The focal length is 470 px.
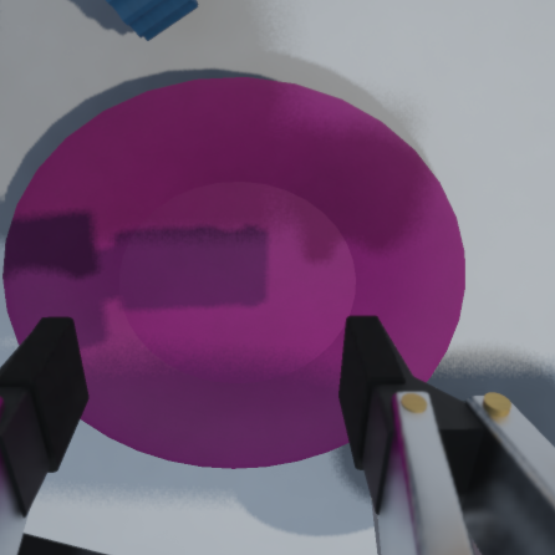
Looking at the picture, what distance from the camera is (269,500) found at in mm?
238

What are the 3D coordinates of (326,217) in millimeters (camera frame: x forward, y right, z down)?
(158, 16, -20)

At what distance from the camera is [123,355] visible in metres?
0.177

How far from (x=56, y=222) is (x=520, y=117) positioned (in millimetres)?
149

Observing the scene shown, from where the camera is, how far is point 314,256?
165mm

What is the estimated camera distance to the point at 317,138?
0.441 ft

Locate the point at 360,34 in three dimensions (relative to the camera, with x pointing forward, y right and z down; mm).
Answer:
(133, 24, -71)

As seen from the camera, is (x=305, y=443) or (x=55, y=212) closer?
(x=55, y=212)

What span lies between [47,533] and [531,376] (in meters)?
0.242

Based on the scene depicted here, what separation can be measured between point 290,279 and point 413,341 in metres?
0.050

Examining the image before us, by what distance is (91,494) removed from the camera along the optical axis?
22.7cm

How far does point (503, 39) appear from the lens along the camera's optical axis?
0.137 meters

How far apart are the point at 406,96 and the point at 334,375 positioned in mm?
105

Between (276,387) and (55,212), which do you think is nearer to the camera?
(55,212)

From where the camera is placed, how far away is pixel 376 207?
149mm

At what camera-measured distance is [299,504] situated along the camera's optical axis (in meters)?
0.240
